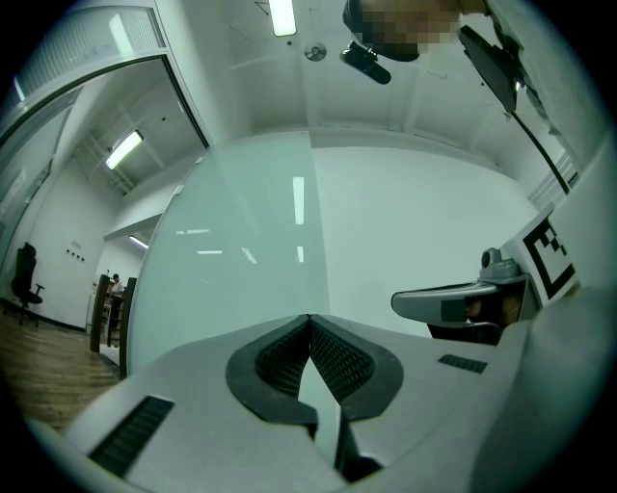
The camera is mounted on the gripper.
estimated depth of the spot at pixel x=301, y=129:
197.2 cm.
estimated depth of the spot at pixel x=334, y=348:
7.5 cm.
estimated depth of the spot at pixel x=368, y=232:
74.1 cm.
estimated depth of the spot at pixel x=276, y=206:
62.8 cm.
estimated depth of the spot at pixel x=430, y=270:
60.3 cm.
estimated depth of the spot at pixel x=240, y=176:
75.5 cm.
